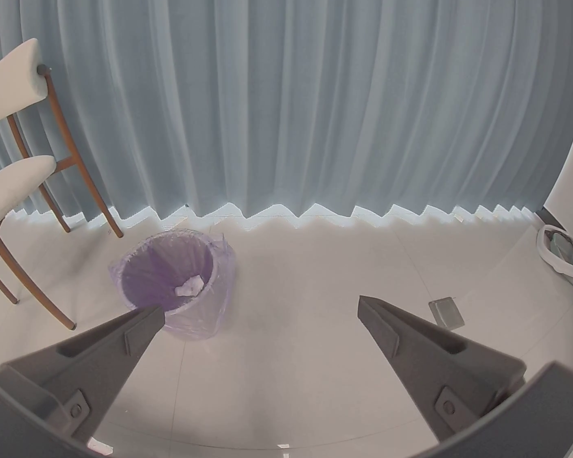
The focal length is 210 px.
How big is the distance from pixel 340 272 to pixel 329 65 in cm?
66.4

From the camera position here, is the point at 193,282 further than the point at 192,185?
No

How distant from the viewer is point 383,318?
0.084 m

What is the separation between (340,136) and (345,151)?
0.057 metres

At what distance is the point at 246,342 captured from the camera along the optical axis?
536 millimetres

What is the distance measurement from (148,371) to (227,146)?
2.479ft

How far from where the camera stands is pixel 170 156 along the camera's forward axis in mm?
699

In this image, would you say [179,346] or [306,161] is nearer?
[179,346]

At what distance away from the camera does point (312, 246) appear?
80.3 cm

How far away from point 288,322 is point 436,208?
0.976m

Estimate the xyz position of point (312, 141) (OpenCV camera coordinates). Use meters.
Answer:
(0.088, -0.281, 0.643)

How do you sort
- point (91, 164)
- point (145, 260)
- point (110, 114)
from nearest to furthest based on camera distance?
point (145, 260) < point (110, 114) < point (91, 164)

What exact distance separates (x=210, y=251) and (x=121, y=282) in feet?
0.683

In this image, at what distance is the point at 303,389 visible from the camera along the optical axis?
18.04 inches

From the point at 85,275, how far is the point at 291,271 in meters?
0.783

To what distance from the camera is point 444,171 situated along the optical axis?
30.76 inches

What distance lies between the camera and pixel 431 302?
63.9 centimetres

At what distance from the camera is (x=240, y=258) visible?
0.741 meters

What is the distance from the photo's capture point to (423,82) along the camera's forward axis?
528 mm

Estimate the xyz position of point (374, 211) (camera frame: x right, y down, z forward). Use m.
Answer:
(0.389, -0.073, 0.903)

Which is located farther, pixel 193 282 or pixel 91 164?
pixel 91 164

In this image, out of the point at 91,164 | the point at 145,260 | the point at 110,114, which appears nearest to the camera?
the point at 145,260

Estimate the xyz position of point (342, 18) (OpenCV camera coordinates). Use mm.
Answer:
(186, -608, 431)
